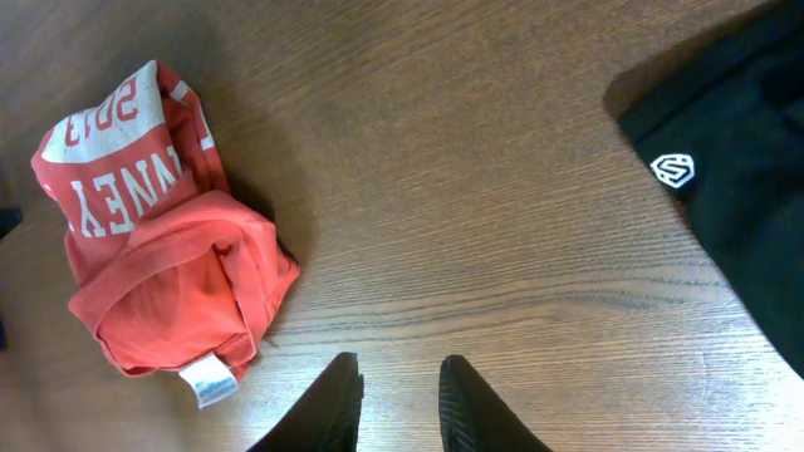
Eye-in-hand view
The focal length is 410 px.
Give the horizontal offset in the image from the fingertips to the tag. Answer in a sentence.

The sideways correction needed to align the end effector with the tag is 151 mm left.

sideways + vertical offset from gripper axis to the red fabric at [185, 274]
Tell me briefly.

Shift 145 mm left and 74 mm down.

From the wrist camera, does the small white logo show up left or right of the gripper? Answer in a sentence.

Measured against the claw, the small white logo lies right.

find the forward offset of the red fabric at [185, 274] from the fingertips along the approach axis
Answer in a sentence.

Projected onto the approach axis, the distance from the fingertips to the red fabric comes to 163 mm.

